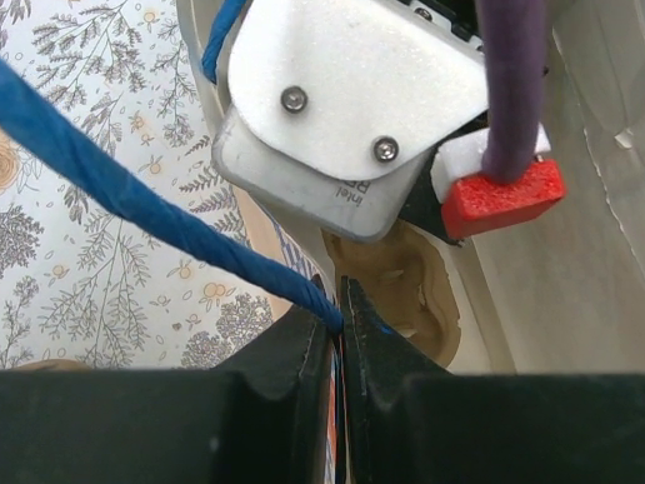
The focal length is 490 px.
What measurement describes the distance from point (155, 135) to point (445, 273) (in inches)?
10.05

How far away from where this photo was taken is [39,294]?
382 millimetres

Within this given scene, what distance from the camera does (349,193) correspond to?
0.324 feet

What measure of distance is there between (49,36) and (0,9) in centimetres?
4.8

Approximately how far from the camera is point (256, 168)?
0.322 feet

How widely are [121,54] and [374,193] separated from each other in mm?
390

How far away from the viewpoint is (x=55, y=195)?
393 mm

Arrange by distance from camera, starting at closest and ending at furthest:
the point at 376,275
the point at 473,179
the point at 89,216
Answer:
1. the point at 473,179
2. the point at 376,275
3. the point at 89,216

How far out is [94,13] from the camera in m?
0.416

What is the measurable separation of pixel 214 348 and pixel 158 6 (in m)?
0.292

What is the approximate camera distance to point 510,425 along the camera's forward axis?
0.102 ft

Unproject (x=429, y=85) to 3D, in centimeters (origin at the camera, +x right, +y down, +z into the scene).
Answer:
(2.0, -3.0, 9.1)

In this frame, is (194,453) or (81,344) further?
(81,344)

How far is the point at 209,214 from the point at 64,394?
0.370m

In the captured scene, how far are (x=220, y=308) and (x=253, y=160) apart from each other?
0.302 meters

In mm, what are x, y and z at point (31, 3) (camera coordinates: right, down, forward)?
(-246, -203, 415)

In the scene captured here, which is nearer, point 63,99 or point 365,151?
point 365,151

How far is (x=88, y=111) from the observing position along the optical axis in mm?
404

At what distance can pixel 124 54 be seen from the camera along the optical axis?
412 mm

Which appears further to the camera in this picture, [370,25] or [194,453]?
[370,25]

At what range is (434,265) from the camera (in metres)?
0.347

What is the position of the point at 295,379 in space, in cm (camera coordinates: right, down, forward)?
(-0.4, 2.1, 7.5)

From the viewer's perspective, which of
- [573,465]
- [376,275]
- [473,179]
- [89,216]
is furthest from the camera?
[89,216]
